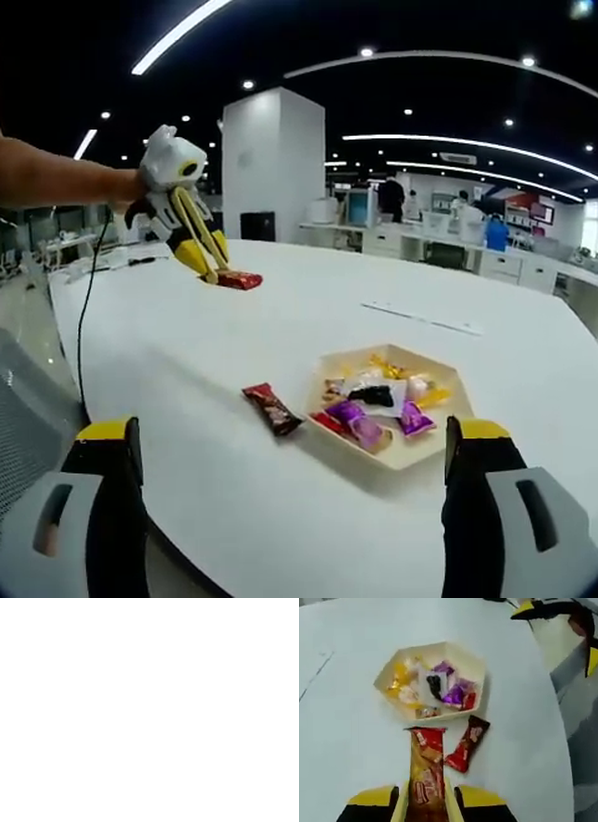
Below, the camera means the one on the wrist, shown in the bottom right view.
Operator: how wide would u say the cream hexagonal tray @ x=388, y=677 is
Roughly is fine.
Robot: About 8 inches.
Operator: Compute the norm of the vector from the red-orange snack packet @ x=428, y=775 to the dark red packet @ x=466, y=743. Roughly is fine.
Robot: About 7 inches.
